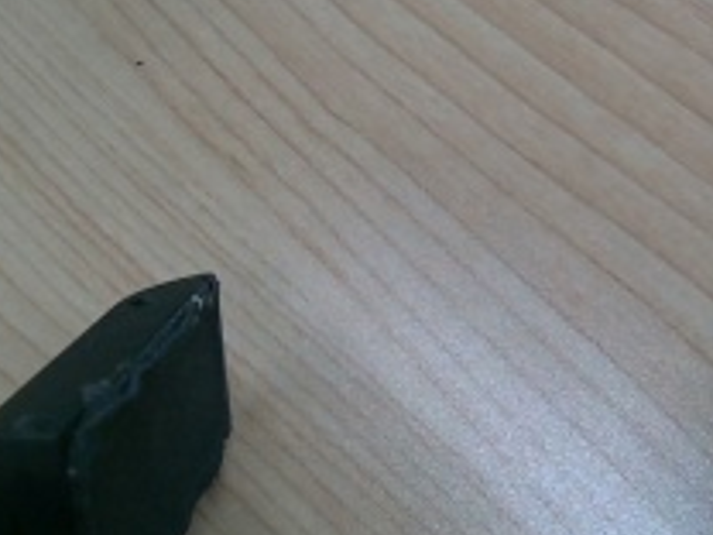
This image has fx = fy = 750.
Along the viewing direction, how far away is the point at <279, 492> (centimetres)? 10.1 cm.
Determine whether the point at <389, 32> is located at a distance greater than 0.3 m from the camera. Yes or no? No.
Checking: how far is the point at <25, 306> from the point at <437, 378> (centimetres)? 6.3 cm.
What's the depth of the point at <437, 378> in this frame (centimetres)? 10.5 cm.
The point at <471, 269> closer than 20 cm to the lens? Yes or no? Yes.
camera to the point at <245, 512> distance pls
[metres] 0.100 m.
